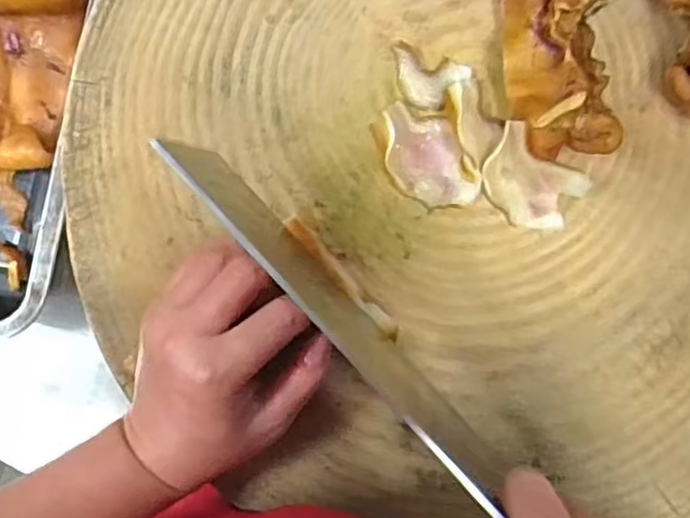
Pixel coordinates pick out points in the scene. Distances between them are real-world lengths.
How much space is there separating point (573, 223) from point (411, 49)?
0.440ft

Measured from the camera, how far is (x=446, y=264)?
386mm

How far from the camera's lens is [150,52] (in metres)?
0.381

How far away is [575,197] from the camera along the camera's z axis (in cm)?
38.5

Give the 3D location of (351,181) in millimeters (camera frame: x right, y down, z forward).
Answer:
(2, -43, 384)

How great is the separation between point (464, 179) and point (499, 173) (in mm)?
19

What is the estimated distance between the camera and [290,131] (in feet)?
1.265

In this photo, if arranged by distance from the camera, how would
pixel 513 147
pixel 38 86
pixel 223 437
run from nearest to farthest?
pixel 223 437 < pixel 513 147 < pixel 38 86

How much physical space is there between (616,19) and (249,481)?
0.335 m

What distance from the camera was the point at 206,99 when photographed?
384 mm

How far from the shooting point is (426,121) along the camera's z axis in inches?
15.14

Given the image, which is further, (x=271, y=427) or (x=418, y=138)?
(x=418, y=138)

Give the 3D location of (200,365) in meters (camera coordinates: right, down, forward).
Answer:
(-0.065, 0.048, 0.292)

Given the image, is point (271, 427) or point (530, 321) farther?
point (530, 321)

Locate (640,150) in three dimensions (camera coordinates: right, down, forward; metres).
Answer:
(0.166, -0.060, 0.392)

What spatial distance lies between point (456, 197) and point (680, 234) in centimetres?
13.0

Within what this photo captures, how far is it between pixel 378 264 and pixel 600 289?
0.417 feet

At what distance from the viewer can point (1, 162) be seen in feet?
1.453

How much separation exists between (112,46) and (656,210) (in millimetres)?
323

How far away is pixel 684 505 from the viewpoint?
15.01 inches

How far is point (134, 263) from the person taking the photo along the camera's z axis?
1.249 feet

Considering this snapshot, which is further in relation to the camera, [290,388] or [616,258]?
[616,258]

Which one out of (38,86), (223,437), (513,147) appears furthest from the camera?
(38,86)
